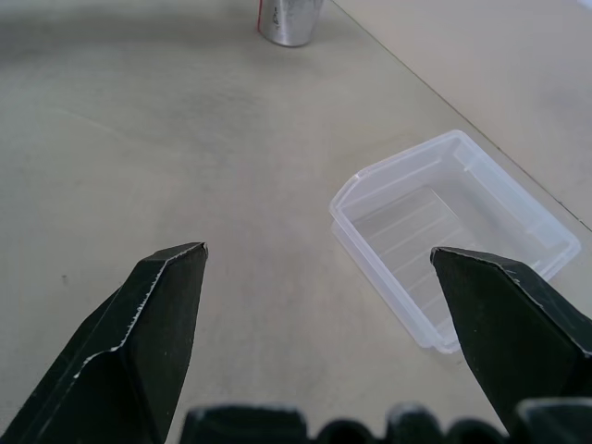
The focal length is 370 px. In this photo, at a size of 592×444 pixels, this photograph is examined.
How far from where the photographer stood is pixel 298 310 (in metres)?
0.21

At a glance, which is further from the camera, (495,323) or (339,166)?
(339,166)

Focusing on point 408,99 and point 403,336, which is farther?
point 408,99

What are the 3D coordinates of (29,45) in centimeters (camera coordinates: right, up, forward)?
(-19.5, 13.3, 27.5)

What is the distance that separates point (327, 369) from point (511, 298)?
138 mm

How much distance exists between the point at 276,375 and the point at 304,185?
0.13 m

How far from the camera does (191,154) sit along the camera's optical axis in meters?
0.25

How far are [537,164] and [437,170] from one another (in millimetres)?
126

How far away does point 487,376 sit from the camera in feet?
0.26

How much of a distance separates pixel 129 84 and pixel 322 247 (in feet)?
0.62

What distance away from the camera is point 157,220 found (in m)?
0.22

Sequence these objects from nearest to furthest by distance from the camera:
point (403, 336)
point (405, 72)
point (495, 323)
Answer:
1. point (495, 323)
2. point (403, 336)
3. point (405, 72)

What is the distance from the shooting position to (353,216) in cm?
23.9

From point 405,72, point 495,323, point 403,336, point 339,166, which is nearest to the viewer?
point 495,323

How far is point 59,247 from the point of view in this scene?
19.7cm

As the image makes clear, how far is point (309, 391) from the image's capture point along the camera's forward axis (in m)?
0.18

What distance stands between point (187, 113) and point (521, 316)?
25.4 cm

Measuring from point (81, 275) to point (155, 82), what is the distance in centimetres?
16.3

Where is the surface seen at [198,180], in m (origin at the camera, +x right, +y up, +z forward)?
(-0.058, 0.027, 0.240)

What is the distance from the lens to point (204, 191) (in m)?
0.24

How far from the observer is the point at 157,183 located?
23.3 centimetres

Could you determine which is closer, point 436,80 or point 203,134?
point 203,134

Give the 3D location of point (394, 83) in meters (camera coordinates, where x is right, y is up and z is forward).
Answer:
(0.103, 0.132, 0.347)
